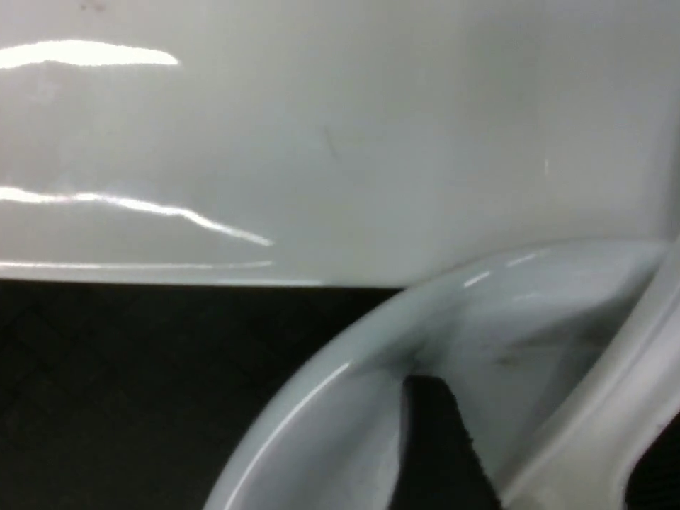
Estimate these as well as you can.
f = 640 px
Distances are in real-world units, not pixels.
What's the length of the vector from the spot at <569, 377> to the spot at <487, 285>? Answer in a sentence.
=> Between the spot at <569, 377> and the spot at <487, 285>, the distance is 1.1 in.
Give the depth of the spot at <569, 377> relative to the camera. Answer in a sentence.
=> The distance from the camera to the spot at <569, 377> comes out to 4.8 in.
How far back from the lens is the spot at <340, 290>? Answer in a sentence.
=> The spot at <340, 290> sits 5.1 in from the camera.
